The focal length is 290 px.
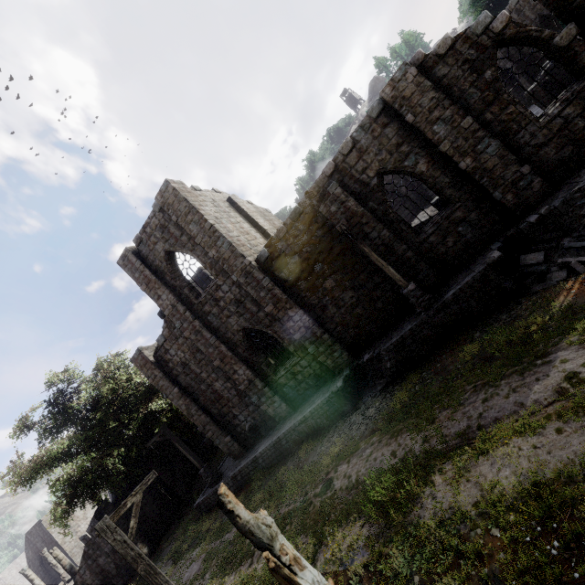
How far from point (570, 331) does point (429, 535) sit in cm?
552

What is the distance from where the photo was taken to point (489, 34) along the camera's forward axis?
998 centimetres

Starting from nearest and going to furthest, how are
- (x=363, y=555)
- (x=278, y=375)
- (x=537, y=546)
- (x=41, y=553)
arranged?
(x=537, y=546) → (x=363, y=555) → (x=278, y=375) → (x=41, y=553)

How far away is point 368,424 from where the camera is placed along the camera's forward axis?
11.0 m

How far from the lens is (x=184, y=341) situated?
17.1 metres

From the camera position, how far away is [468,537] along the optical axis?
17.4ft

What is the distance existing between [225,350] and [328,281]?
6874 mm

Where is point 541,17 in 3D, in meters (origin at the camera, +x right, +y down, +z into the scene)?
(14.45, -15.93, 16.97)

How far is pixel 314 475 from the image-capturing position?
10703 mm

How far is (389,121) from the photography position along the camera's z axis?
11.4m

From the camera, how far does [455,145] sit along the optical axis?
1076 cm

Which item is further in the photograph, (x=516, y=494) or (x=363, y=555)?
(x=363, y=555)

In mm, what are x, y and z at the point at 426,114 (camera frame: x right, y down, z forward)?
(4932, -6548, 10773)

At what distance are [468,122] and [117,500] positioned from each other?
3070cm

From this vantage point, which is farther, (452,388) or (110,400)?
(110,400)

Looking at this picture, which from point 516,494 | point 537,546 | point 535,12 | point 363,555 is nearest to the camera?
point 537,546

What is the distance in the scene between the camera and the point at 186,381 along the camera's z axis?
17.9 metres

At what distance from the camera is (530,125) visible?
33.7 ft

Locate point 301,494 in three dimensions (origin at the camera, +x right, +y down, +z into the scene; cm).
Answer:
(32, 741, 1071)

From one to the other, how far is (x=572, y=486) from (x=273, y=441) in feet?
40.0

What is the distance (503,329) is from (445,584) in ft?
21.2

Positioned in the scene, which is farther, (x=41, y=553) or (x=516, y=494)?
(x=41, y=553)

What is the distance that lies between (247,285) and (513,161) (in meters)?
11.8
